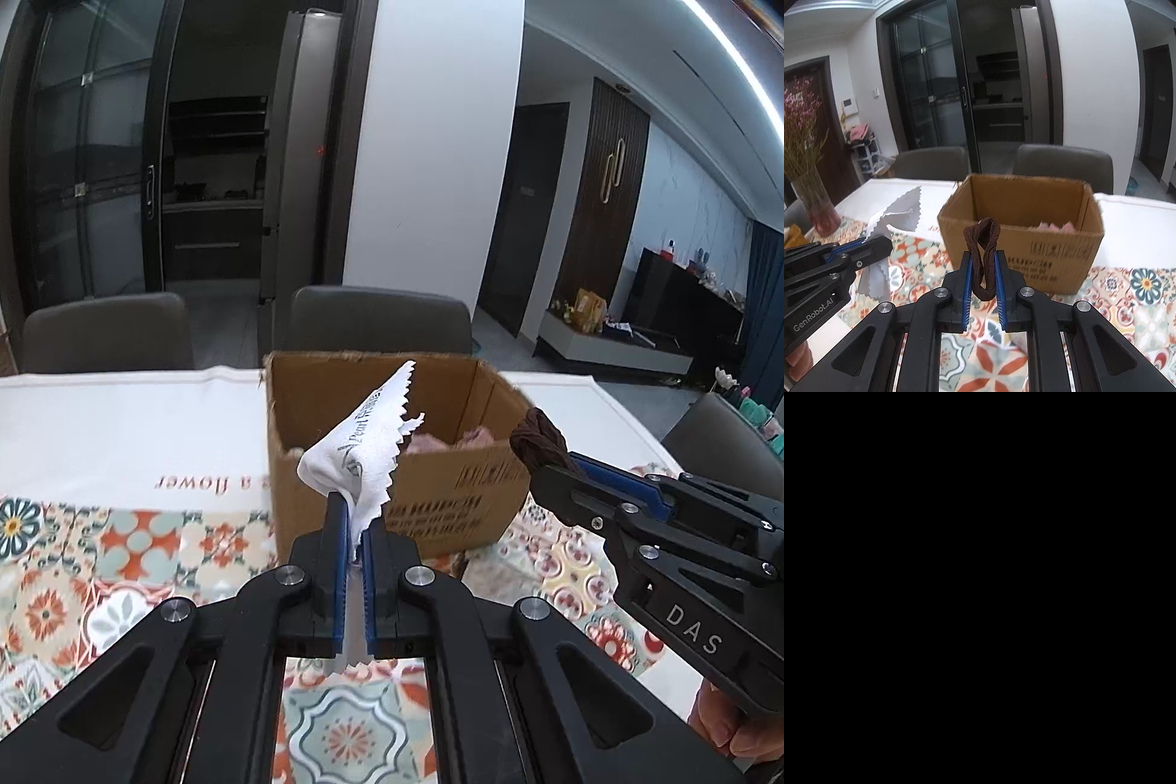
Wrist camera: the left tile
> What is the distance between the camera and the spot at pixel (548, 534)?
Around 0.39 metres.
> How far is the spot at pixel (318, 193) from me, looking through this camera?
Around 1.31 metres.
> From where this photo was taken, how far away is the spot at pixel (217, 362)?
Around 1.95 metres.
